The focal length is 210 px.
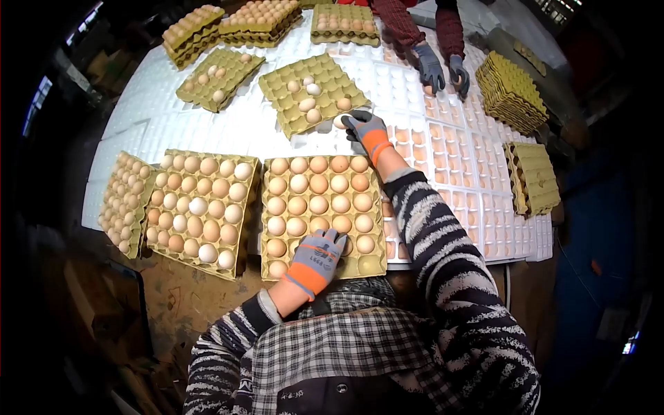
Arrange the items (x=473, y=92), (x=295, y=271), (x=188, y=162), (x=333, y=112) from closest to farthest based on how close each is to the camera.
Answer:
(x=295, y=271) < (x=188, y=162) < (x=333, y=112) < (x=473, y=92)

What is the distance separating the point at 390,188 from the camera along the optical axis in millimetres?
392

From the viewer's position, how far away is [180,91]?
1.822 feet

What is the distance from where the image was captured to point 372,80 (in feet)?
2.222

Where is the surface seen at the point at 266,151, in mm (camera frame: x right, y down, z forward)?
(-217, -155, 581)

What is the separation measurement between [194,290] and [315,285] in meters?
1.372

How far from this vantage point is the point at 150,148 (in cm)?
55.2

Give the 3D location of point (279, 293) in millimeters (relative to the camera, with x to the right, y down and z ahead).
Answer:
(-105, 149, 326)

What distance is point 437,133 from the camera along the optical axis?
2.207 ft

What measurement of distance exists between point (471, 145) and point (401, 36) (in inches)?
18.55

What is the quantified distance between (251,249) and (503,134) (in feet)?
3.532

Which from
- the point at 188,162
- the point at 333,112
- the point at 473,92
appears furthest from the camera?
the point at 473,92

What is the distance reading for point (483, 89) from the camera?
69.7cm

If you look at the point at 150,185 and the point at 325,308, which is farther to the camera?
the point at 150,185

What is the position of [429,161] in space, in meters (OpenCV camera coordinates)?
(0.276, -0.137, 0.615)

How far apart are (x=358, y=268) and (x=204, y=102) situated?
723 millimetres

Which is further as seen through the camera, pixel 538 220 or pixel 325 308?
pixel 538 220

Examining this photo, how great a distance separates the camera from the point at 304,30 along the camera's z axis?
72.5 cm

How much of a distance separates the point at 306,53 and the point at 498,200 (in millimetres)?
932

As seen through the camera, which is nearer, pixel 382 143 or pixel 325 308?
pixel 325 308

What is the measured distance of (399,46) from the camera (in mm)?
748

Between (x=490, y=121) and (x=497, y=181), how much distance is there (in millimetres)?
284

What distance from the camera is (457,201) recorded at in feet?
2.061
